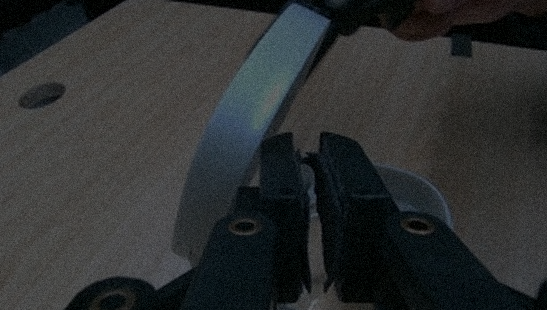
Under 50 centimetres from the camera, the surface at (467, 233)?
yep
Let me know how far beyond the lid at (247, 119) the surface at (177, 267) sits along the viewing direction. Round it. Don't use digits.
fourteen centimetres
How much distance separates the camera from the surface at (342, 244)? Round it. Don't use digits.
eight centimetres
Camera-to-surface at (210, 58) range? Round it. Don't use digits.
forty-five centimetres
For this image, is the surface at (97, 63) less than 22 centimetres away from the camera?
nope
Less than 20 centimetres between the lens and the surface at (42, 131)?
nope
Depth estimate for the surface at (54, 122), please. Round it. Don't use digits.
thirty-eight centimetres
